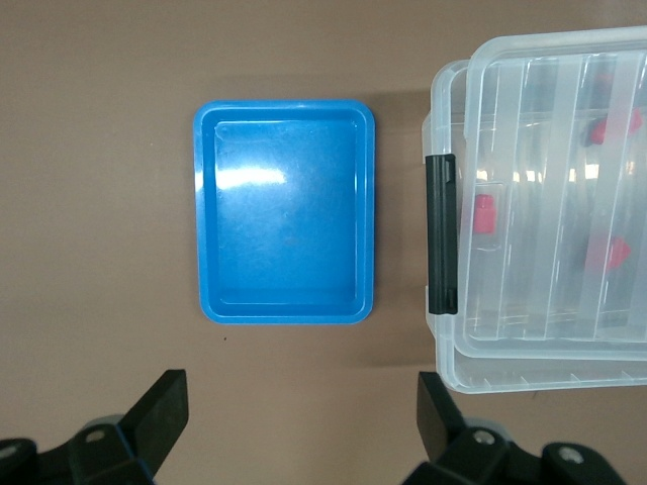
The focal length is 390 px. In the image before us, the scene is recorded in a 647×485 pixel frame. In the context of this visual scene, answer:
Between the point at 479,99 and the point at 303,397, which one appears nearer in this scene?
the point at 479,99

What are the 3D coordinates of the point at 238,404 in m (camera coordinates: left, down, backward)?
(0.146, 0.261, -0.645)

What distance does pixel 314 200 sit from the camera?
0.60 metres

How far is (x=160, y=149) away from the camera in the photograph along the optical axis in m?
0.59

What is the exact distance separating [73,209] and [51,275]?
11.3 cm

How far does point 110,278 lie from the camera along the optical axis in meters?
0.62

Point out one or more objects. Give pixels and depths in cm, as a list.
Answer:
- box (535,376): 46.7 cm
- blue tray (284,212): 60.6 cm

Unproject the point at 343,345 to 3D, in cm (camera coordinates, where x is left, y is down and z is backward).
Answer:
(-2.7, 15.9, -63.3)

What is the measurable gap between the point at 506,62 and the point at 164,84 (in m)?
0.47

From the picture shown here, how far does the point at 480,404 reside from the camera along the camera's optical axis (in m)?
0.65

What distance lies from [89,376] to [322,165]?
1.681 ft

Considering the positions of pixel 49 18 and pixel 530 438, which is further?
pixel 530 438

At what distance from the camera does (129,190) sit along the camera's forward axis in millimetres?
602

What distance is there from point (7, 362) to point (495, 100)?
2.660 feet

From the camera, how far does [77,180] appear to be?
59.9cm

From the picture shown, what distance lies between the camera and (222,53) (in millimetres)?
578

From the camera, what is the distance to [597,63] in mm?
407

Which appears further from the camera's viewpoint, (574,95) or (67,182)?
(67,182)
